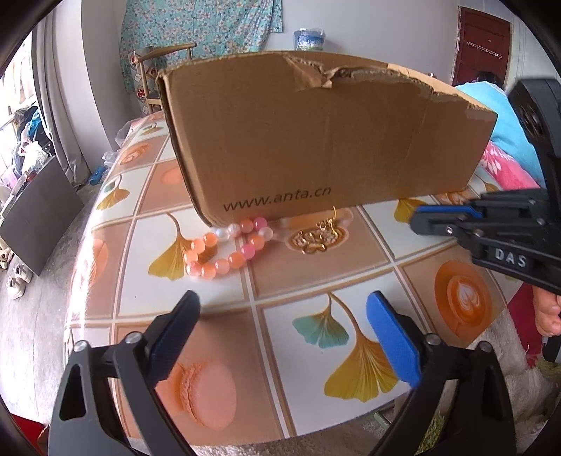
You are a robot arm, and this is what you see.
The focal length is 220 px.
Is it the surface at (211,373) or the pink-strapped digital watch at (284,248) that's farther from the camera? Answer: I can't see the pink-strapped digital watch here.
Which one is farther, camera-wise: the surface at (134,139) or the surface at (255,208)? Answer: The surface at (134,139) is the more distant one.
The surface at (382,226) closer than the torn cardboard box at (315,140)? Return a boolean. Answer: False
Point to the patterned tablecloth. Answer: (315,273)
